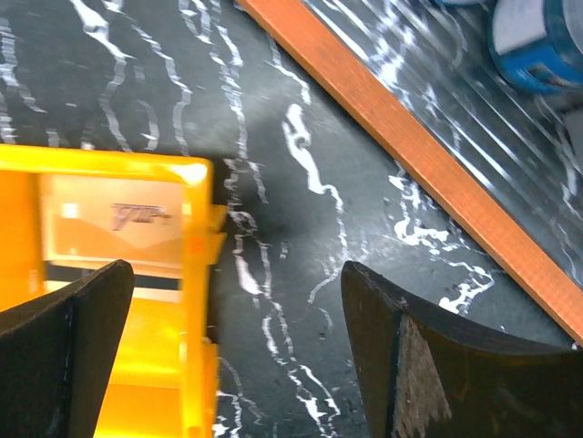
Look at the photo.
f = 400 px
estimated depth of the surface at 92,281:
11.2cm
the surface at 444,180 distance to camera:
21.5cm
the surface at 532,36 camera range:
18.1cm
nearer the camera, the surface at 479,187 or the surface at 250,395:
the surface at 479,187
measured distance the surface at 44,283 to the surface at 217,371:
11.9cm
the surface at 44,283 range from camera:
22.3cm
